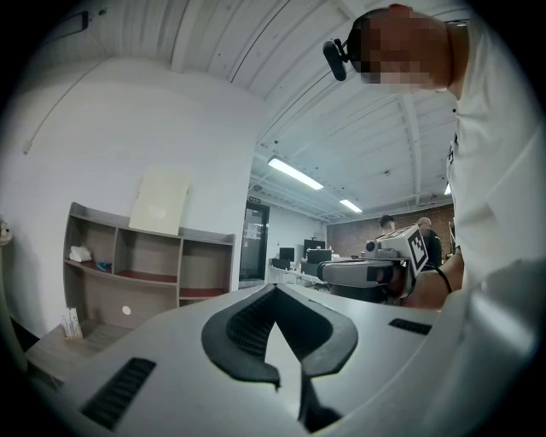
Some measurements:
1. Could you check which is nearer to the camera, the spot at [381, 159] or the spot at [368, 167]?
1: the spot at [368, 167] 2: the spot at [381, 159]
2
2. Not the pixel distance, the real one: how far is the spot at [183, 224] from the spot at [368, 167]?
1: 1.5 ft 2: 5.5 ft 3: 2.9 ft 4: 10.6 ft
4
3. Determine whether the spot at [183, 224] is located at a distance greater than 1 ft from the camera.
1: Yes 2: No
1
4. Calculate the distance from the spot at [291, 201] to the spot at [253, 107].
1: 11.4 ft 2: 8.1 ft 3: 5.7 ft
1
